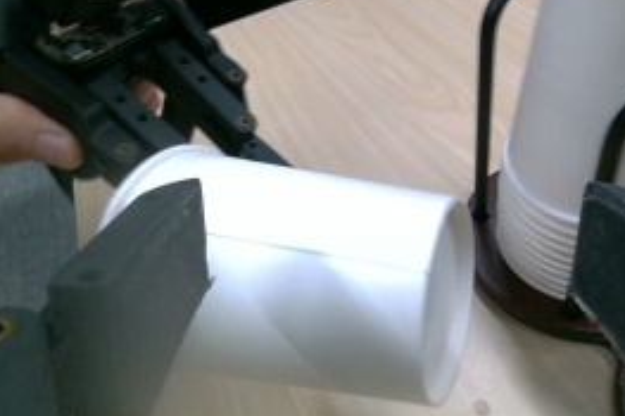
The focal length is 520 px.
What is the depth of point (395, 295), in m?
0.12
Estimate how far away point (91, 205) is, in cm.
33.6
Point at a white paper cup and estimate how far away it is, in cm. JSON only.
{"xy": [336, 310], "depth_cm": 12.1}
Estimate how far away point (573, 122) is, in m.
0.17
